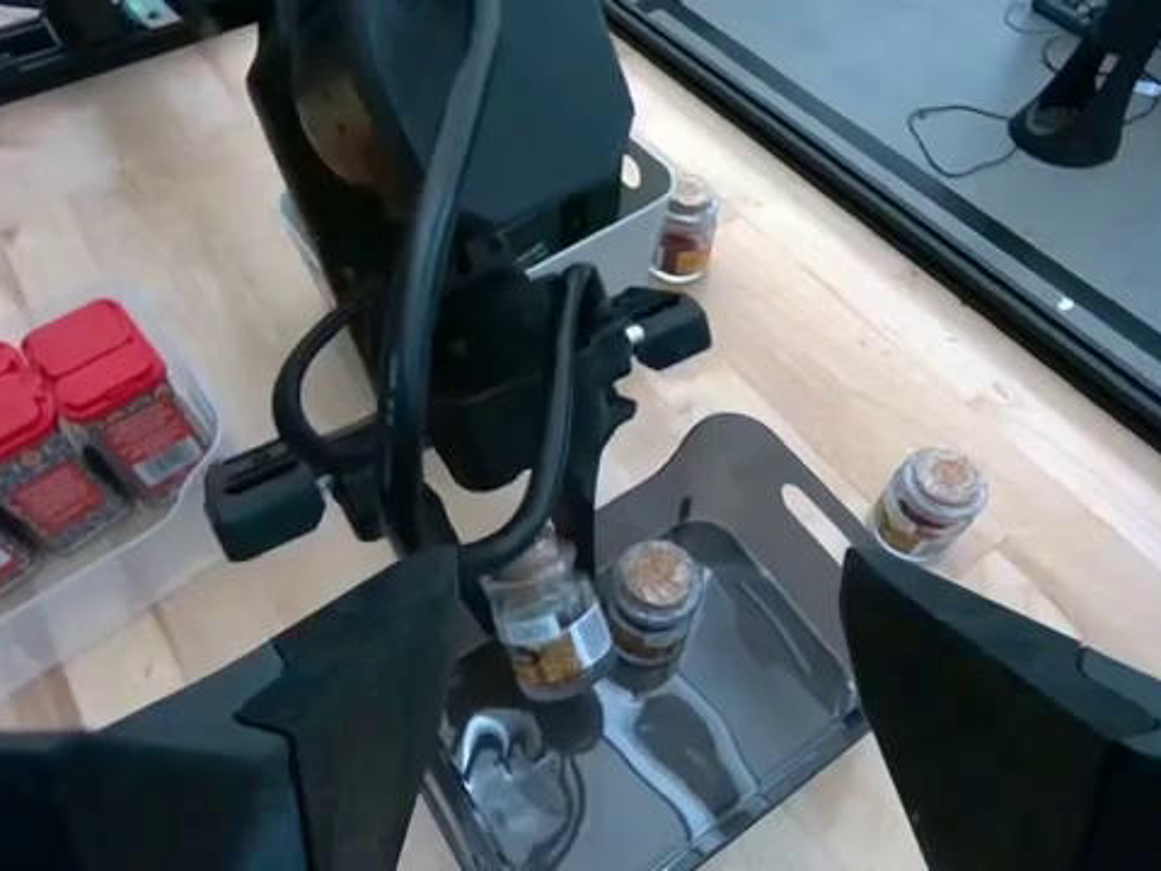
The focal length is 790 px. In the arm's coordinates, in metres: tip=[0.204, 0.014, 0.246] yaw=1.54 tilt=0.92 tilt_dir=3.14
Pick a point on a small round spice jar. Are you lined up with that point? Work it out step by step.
Small round spice jar: at (659, 577)
Going straight down, the gripper lands at: (628, 816)
Offset right in the image ~ 0.014 m
Offset up in the image ~ 0.084 m
Image right, in the arm's axes = (cos(yaw), sin(yaw)) = (cos(1.54), sin(1.54)) = (0.031, 1.000)
Image up, in the arm's axes = (-sin(yaw), cos(yaw)) = (-1.000, 0.031)
Move = offset right * image right + offset up * image up = 0.014 * (0.031, 1.000) + 0.084 * (-1.000, 0.031) = (-0.084, 0.017) m
Target = tip + move = (0.204, 0.014) + (-0.084, 0.017) = (0.120, 0.031) m
Distance to move = sqrt((-0.084)**2 + 0.017**2) = 0.086 m
Lined up (within 0.02 m)? 0.086 >= 0.02, so no
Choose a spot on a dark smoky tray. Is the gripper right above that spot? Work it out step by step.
Dark smoky tray: at (610, 782)
Going straight down, the gripper lands at: (628, 816)
Offset right in the image ~ -0.007 m
Offset up in the image ~ 0.014 m
Image right, in the arm's axes = (cos(yaw), sin(yaw)) = (cos(1.54), sin(1.54)) = (0.031, 1.000)
Image up, in the arm's axes = (-sin(yaw), cos(yaw)) = (-1.000, 0.031)
Move = offset right * image right + offset up * image up = -0.007 * (0.031, 1.000) + 0.014 * (-1.000, 0.031) = (-0.014, -0.007) m
Target = tip + move = (0.204, 0.014) + (-0.014, -0.007) = (0.190, 0.007) m
Distance to move = sqrt((-0.014)**2 + (-0.007)**2) = 0.016 m
Lined up (within 0.02 m)? 0.016 < 0.02, so yes
